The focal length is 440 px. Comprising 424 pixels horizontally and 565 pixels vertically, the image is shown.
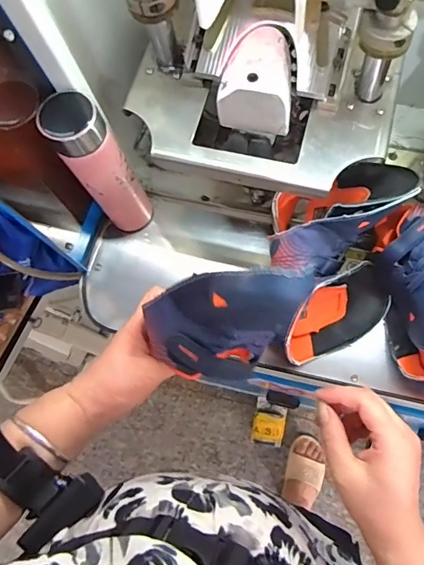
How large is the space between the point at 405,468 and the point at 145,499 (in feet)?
0.706

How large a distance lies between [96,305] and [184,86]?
32.3 centimetres

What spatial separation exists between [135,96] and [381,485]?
492 mm

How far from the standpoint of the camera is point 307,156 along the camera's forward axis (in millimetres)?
488

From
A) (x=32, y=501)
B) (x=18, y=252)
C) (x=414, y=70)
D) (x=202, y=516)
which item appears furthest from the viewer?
(x=18, y=252)

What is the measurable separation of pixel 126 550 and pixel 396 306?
44.3 centimetres

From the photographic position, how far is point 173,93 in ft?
1.801

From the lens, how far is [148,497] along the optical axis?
1.245ft

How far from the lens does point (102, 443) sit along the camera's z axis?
4.586ft

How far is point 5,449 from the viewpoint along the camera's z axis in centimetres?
39.0

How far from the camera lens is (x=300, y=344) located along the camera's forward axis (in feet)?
1.910

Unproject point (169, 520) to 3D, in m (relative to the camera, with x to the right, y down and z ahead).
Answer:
(-0.031, 0.185, 0.347)

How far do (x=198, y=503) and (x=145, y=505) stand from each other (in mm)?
44

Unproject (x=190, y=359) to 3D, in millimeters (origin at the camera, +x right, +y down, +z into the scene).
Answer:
(-17, 65, 379)

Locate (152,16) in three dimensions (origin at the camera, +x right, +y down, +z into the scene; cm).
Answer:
(-5.9, -27.9, 47.3)

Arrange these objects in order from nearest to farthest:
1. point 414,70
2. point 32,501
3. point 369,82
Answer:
point 32,501 < point 369,82 < point 414,70

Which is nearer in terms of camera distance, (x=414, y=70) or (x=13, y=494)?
(x=13, y=494)

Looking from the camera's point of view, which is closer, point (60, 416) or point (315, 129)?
point (60, 416)

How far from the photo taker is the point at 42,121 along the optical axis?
0.495 m

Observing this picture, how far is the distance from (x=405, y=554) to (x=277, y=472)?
3.398 ft

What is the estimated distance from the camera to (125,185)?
584mm

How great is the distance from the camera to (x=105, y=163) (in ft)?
1.745

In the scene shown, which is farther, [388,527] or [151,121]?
[151,121]
